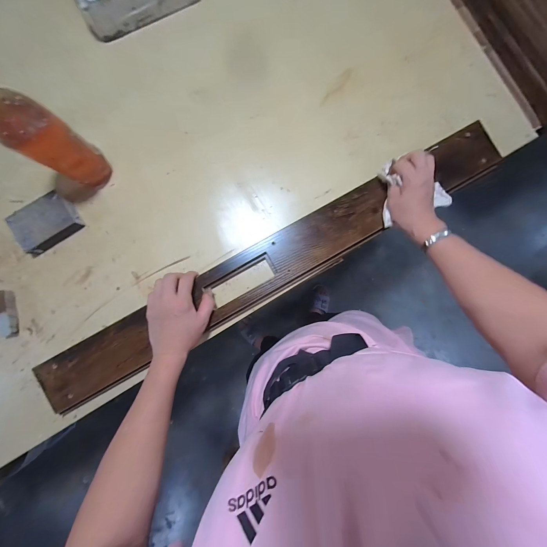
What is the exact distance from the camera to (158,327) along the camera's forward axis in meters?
0.370

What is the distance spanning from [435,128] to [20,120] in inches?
25.13

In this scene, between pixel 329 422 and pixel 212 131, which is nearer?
pixel 329 422

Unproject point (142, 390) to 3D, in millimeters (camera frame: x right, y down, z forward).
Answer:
(-182, 164, 336)

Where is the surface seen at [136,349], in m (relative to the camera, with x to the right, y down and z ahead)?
(-0.226, 0.125, 0.397)

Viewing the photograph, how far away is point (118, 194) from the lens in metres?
0.435

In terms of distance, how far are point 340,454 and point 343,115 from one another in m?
0.534

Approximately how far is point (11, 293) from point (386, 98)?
77.3cm

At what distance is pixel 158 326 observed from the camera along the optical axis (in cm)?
37.0

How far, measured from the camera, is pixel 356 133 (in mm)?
468

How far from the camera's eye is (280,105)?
1.474ft

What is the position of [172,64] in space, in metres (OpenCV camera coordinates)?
(-0.197, -0.408, 0.470)

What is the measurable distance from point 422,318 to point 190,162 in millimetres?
1355

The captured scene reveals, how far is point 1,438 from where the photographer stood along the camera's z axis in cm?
41.2

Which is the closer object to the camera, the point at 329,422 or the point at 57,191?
the point at 329,422

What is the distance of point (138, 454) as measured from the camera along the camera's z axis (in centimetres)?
28.5

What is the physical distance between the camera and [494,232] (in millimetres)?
1637

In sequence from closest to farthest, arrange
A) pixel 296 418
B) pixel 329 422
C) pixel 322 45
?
1. pixel 329 422
2. pixel 296 418
3. pixel 322 45

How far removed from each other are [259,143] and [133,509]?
21.66 inches

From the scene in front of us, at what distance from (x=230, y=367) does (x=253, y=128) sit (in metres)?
1.124

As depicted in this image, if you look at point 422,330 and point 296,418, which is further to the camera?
point 422,330

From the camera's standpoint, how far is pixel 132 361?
403 millimetres

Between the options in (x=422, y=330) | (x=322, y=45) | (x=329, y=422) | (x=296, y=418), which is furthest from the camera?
(x=422, y=330)
